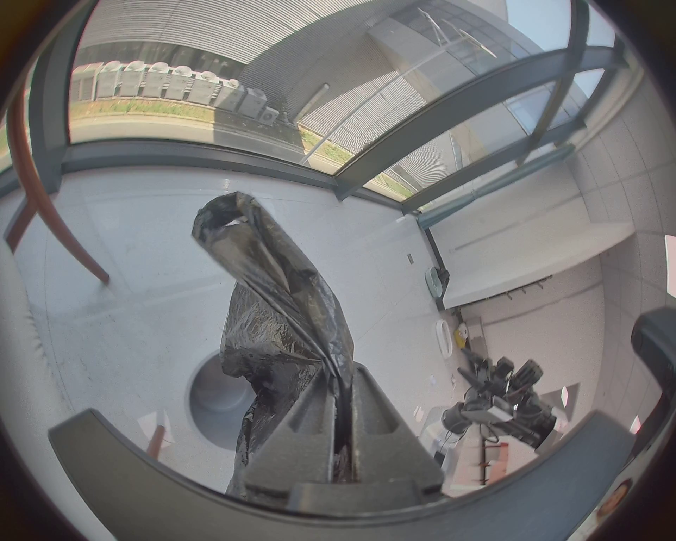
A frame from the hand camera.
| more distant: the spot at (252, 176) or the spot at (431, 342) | the spot at (431, 342) |
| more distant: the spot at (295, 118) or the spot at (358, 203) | the spot at (358, 203) |
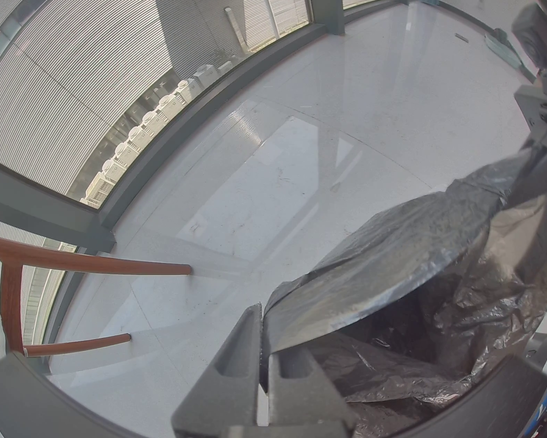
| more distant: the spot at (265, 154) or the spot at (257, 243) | the spot at (265, 154) |
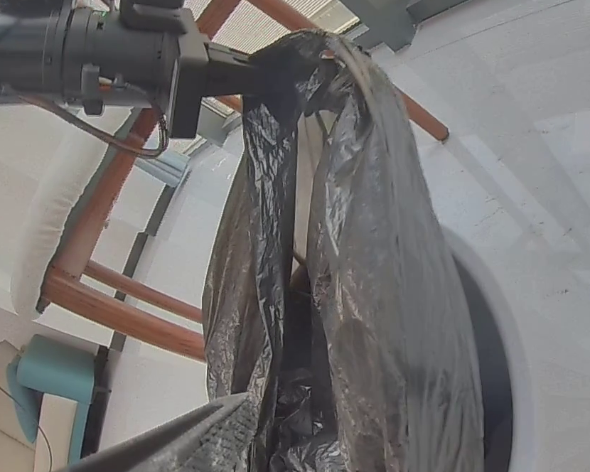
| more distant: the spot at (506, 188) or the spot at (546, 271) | the spot at (506, 188) |
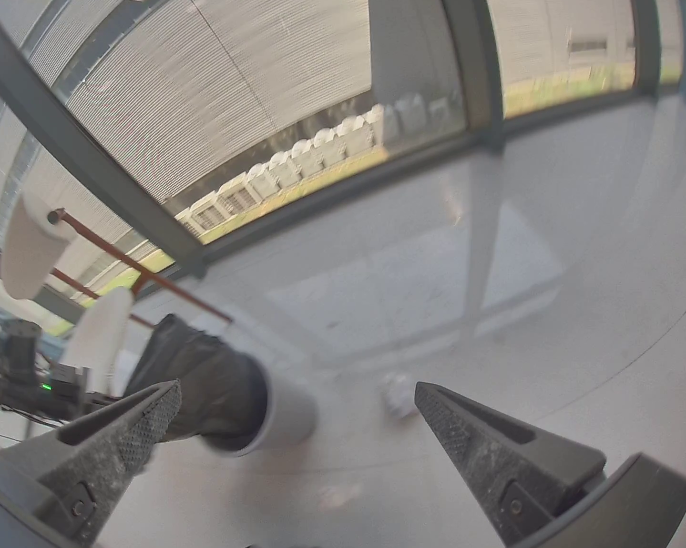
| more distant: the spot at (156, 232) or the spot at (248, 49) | the spot at (156, 232) |
